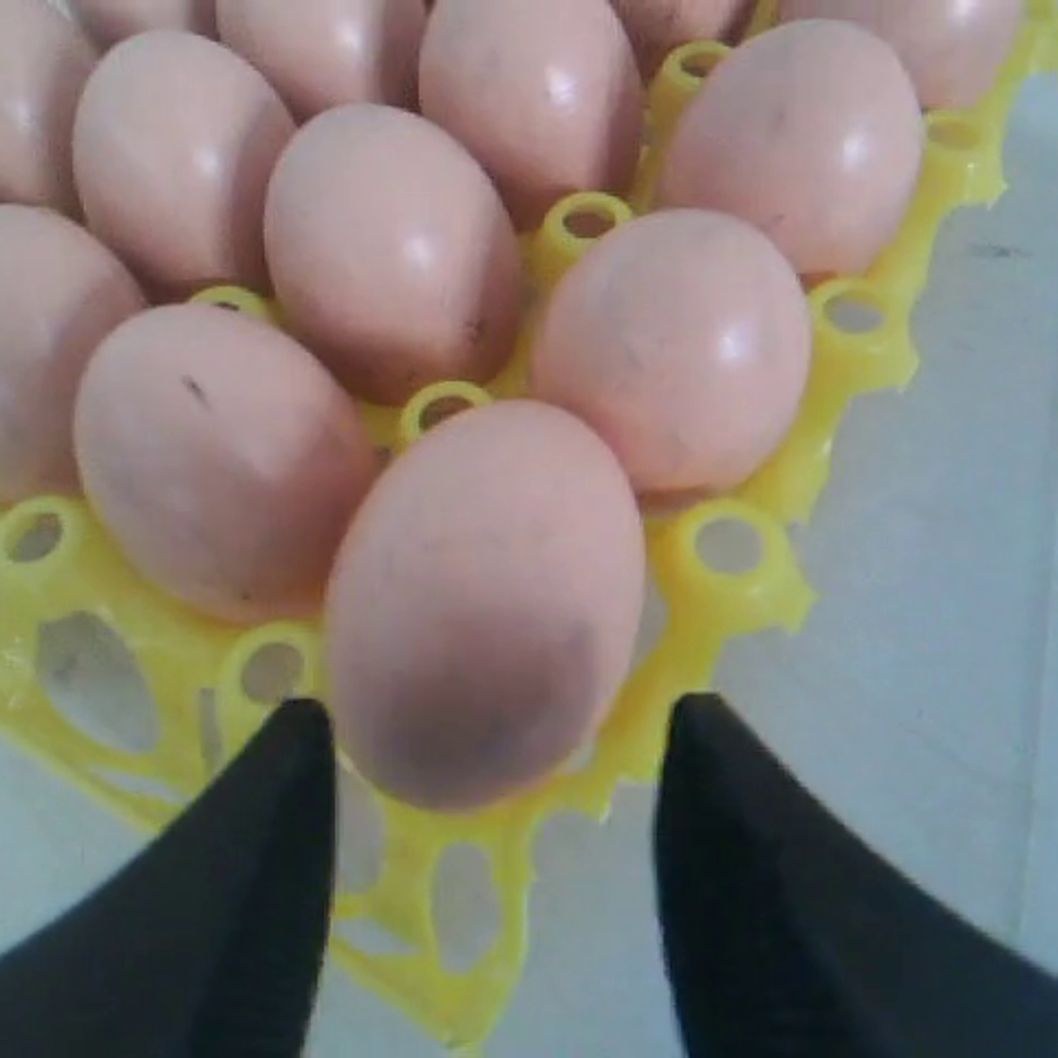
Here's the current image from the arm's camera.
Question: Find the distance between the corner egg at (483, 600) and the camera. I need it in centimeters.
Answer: 12.3

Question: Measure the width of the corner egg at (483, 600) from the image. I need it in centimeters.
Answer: 3.9

